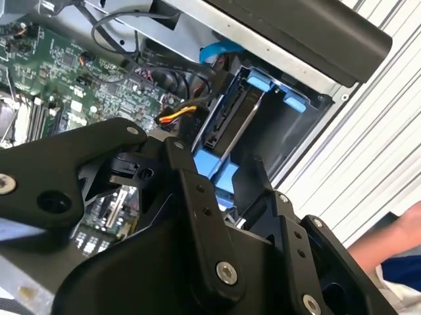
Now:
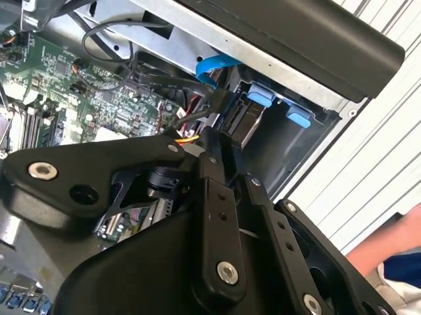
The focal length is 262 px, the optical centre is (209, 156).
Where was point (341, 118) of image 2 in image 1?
[334, 102]
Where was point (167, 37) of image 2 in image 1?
[172, 29]
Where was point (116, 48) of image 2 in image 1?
[122, 43]
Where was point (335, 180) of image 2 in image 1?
[331, 176]
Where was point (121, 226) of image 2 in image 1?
[121, 219]
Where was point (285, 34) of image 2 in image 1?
[282, 20]
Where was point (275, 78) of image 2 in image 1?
[273, 62]
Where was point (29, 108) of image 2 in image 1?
[36, 99]
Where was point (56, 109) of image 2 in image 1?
[62, 101]
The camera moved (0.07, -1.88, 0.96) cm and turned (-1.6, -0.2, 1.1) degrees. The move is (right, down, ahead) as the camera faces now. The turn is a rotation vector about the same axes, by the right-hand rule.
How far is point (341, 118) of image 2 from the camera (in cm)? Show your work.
Match in image 1: (334, 102)
Lens distortion: small
Corrected for the turn = (334, 102) rotated by (1.6, 0.2, -1.1) degrees = (335, 92)
Disparity in y = 92 − 118 = -26 px
Pixels from centre = 92 − 156 = -64 px
Depth = (focal length × move down − pixels from centre × move ahead) / disparity = (262 × (-1.88) − (-64) × 0.96) / (-26) = (-492.56 − (-61.44)) / (-26) = -431.12 / (-26) = 16.6 cm
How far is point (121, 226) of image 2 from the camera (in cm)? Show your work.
Match in image 1: (121, 219)
Lens distortion: small
Corrected for the turn = (121, 219) rotated by (1.6, 0.2, -1.1) degrees = (124, 213)
Disparity in y = 213 − 226 = -13 px
Pixels from centre = 213 − 156 = 57 px
Depth = (focal length × move down − pixels from centre × move ahead) / disparity = (262 × (-1.88) − 57 × 0.96) / (-13) = (-492.56 − 54.72) / (-13) = -547.28 / (-13) = 42.1 cm
